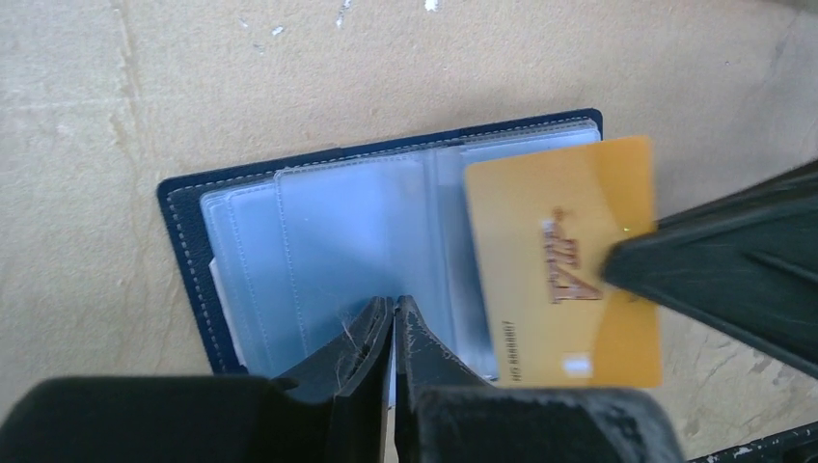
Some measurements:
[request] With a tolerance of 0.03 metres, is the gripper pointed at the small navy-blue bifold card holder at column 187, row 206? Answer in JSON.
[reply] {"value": false}
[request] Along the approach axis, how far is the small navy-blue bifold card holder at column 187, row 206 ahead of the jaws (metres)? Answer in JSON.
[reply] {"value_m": 0.011}
